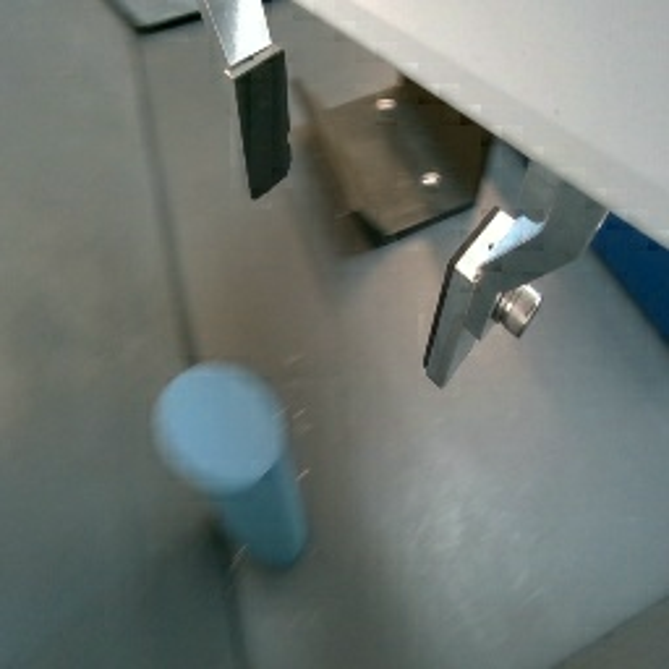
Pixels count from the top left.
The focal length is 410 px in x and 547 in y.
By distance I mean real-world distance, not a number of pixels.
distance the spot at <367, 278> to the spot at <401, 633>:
162 millimeters
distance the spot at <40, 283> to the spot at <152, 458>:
89 millimeters
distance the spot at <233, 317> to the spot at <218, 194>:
91 millimeters
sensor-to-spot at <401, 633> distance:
193 millimeters
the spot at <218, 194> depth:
319 millimeters
